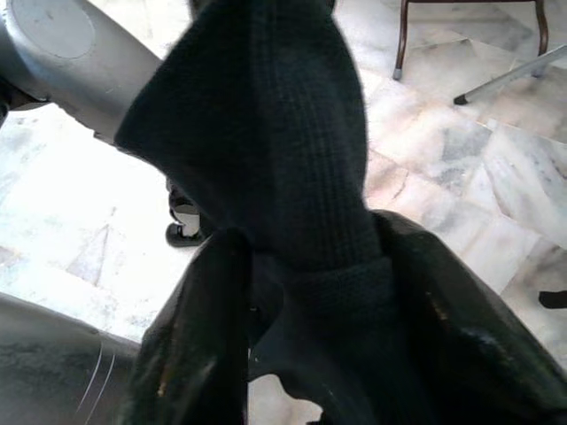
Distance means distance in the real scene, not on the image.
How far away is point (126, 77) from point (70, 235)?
0.80m

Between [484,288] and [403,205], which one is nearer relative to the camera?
[484,288]

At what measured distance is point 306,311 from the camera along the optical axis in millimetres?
74

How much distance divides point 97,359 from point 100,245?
0.77m

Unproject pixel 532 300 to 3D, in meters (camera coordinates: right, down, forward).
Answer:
(0.597, 0.217, 0.846)

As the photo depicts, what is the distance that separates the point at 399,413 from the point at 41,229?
3.494ft

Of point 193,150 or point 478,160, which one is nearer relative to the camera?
point 193,150

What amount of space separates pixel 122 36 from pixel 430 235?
0.857 ft

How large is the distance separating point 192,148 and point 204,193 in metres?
0.01

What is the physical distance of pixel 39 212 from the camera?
0.93 meters

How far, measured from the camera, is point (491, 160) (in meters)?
0.99

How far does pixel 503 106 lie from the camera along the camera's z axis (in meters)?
1.06

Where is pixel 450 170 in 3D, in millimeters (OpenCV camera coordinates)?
(461, -108, 972)

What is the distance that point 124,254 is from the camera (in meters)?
0.89

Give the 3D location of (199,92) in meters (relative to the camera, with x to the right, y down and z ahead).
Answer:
(-0.017, -0.024, 0.073)

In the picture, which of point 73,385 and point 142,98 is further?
point 73,385

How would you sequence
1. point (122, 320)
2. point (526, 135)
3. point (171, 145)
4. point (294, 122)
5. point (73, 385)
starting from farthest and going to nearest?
point (526, 135) > point (122, 320) > point (73, 385) > point (171, 145) > point (294, 122)

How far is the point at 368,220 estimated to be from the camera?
7.2cm

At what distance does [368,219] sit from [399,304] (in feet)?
0.06

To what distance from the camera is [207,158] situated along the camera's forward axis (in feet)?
0.28

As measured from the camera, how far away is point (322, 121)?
0.07 metres

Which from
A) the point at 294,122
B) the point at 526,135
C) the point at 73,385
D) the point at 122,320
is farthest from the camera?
the point at 526,135

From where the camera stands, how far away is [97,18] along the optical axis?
24.1cm
